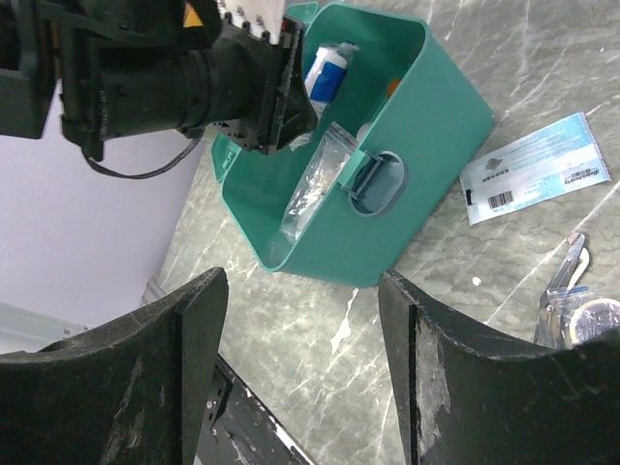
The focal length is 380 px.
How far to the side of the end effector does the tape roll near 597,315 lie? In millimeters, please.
Best guess: 175 millimeters right.
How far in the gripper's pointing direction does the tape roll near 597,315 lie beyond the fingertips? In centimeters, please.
Looks like 2.5 centimeters.
